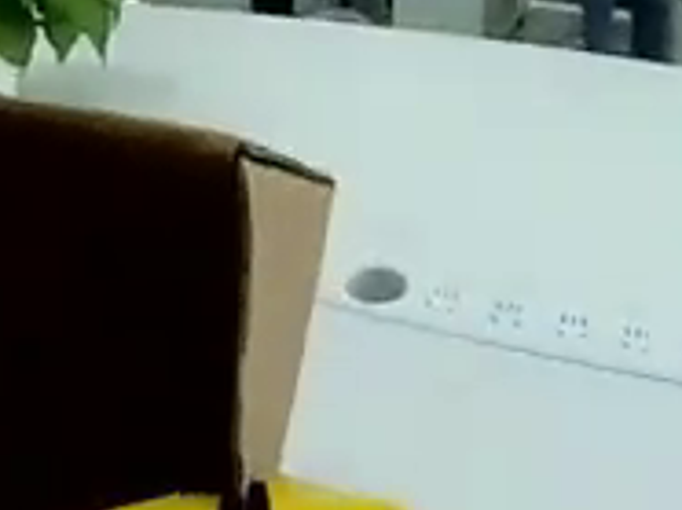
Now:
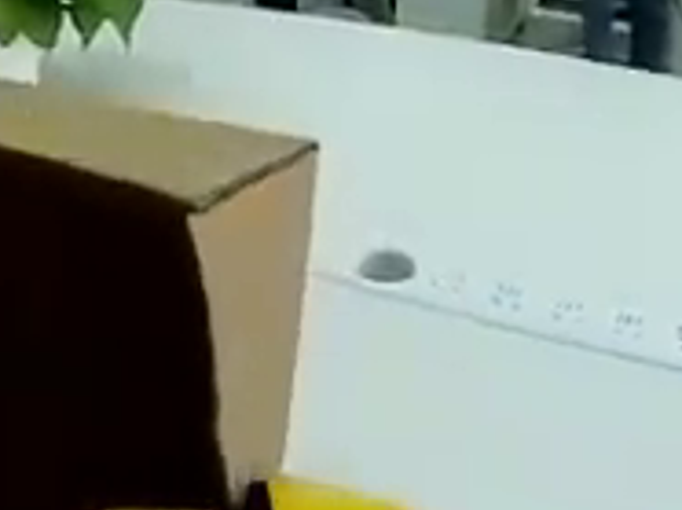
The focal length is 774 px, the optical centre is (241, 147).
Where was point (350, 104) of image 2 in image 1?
[343, 109]
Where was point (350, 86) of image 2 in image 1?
[342, 90]
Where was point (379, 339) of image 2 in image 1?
[373, 361]
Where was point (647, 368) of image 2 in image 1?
[658, 386]
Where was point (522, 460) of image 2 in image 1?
[523, 495]
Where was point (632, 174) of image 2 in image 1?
[637, 172]
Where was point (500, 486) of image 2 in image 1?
out of view
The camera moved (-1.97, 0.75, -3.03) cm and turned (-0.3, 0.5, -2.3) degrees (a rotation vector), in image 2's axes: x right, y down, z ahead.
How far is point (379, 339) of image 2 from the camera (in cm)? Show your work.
In image 1: (373, 361)
Lens distortion: too large to triangulate
Depth ≈ 45.1 cm
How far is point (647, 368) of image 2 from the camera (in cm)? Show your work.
In image 1: (658, 386)
Lens distortion: too large to triangulate
Depth ≈ 40.5 cm
